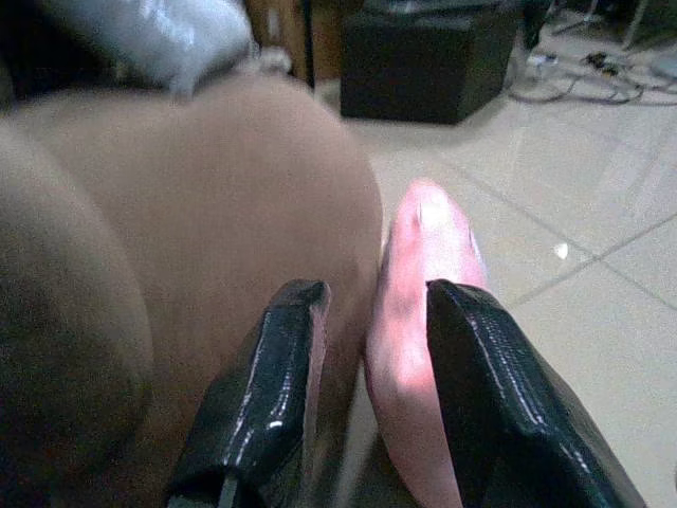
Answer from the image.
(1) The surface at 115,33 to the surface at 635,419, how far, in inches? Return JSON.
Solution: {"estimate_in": 35.4}
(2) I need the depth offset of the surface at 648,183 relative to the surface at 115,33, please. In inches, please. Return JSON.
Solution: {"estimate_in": 22.6}
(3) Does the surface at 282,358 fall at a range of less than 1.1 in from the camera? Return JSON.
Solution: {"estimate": false}
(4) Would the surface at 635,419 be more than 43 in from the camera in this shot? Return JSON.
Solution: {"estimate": false}
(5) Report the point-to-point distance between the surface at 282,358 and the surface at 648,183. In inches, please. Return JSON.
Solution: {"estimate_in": 52.9}
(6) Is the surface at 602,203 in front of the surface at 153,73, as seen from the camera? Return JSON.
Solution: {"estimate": false}
